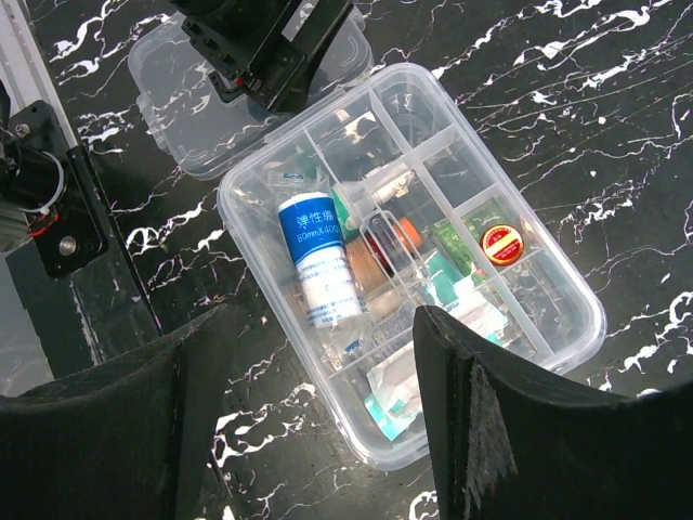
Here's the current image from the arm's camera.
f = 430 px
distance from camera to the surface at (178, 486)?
~93 millimetres
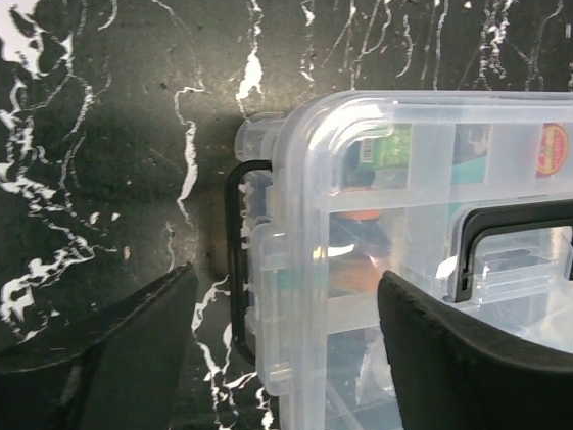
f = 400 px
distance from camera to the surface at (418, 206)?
~154 millimetres
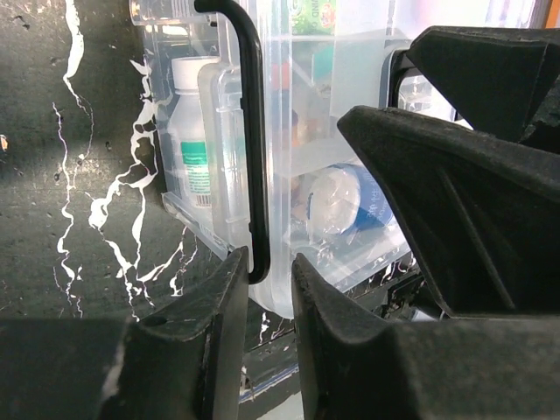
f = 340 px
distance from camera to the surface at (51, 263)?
~211 millimetres
